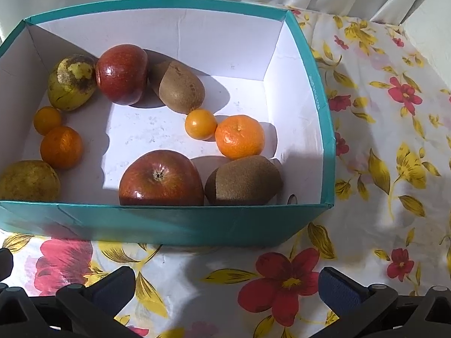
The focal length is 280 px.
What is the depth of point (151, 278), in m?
0.23
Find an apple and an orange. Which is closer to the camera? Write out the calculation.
Apple: pixel (164, 178), depth ≈ 20.2 cm
Orange: pixel (239, 135), depth ≈ 24.5 cm
Comparison: 20.2 < 24.5
Closer to the camera: apple
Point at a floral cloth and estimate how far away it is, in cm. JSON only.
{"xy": [415, 219], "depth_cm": 27.8}
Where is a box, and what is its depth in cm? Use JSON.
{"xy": [250, 54], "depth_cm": 27.5}
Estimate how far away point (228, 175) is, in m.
0.23
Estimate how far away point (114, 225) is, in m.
0.17
